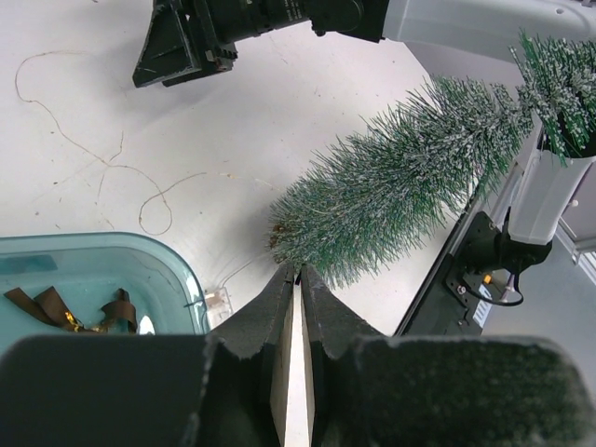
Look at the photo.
The image puts the point at 157,266 at a depth of 35 cm.
The image puts the point at 555,117 at a depth of 22 cm.
The image puts the point at 292,221 at a depth of 41 cm.
The image puts the point at 210,199 at a depth of 47 cm.
The image puts the point at 94,164 at a depth of 41 cm.
The image puts the point at 59,76 at a depth of 42 cm.
The image puts the point at 337,338 at a depth of 8 cm.
